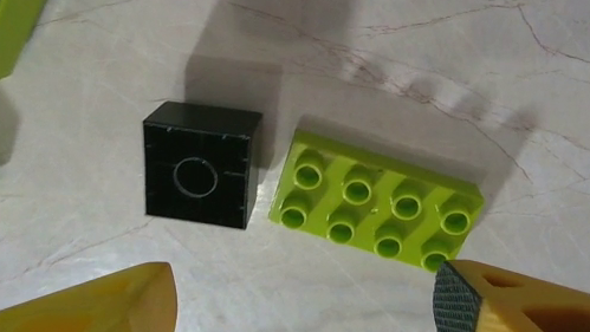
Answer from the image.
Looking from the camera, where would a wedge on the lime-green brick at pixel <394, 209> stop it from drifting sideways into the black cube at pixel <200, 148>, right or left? Left.
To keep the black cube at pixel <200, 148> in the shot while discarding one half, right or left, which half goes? Right.
